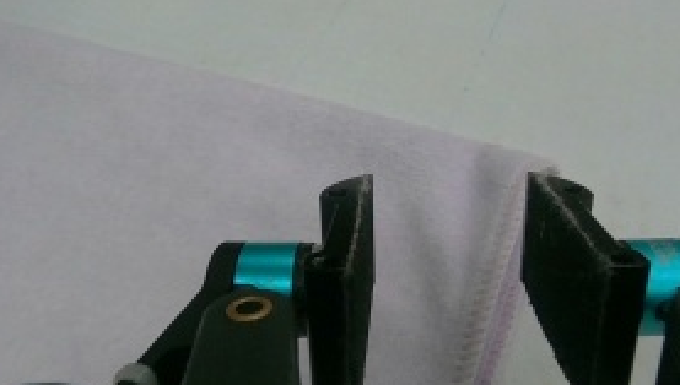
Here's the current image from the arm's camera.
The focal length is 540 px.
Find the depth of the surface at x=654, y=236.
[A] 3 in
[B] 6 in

B

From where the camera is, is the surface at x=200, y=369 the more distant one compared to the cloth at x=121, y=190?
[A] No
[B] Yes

A

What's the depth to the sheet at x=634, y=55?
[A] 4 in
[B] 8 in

B

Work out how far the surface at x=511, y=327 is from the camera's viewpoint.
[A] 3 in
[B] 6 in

B

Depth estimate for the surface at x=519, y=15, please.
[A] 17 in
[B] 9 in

B

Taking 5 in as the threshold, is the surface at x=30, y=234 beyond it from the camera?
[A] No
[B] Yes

B

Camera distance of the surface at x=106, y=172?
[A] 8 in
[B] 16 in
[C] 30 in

A

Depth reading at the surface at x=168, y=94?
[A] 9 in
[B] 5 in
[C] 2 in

A

